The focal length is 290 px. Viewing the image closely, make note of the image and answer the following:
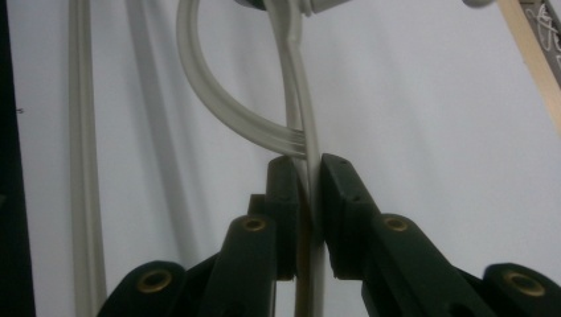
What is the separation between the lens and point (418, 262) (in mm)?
55

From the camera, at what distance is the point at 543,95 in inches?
15.26

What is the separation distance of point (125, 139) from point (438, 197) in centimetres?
26.2

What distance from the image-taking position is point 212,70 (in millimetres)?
219

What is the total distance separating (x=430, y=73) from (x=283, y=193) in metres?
0.290

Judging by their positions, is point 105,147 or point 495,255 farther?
point 495,255

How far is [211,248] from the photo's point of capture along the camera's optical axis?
0.187 m

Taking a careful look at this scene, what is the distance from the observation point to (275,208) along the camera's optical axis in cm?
7.3

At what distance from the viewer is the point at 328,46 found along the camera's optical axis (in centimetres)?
26.3

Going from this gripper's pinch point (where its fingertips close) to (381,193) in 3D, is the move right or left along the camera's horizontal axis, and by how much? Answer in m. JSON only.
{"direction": "right", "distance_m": 0.077}

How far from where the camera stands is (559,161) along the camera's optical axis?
33.5cm

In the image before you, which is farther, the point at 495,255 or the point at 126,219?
the point at 495,255

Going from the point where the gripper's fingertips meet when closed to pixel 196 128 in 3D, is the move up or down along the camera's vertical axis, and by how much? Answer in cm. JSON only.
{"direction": "up", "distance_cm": 2.8}

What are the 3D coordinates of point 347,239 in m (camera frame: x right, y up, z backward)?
(0.017, -0.021, -0.074)

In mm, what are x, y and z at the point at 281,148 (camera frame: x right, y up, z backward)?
(0, 3, -92)

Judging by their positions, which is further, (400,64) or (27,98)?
(400,64)

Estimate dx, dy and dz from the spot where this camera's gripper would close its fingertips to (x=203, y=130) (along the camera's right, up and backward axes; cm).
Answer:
(-6.4, 2.7, -9.3)

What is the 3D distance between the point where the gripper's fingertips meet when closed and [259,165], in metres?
0.103

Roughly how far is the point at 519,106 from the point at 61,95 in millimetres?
450

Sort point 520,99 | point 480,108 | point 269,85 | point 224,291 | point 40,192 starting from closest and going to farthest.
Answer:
point 224,291 < point 40,192 < point 269,85 < point 480,108 < point 520,99

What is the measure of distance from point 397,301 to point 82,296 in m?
0.173

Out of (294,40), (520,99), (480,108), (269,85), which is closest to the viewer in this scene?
(294,40)

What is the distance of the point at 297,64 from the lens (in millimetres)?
99

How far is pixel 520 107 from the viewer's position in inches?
13.27

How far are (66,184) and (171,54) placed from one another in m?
0.111

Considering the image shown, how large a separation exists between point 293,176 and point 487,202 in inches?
11.07

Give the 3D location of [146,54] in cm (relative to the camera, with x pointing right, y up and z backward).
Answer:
(-9.5, 7.4, -20.4)
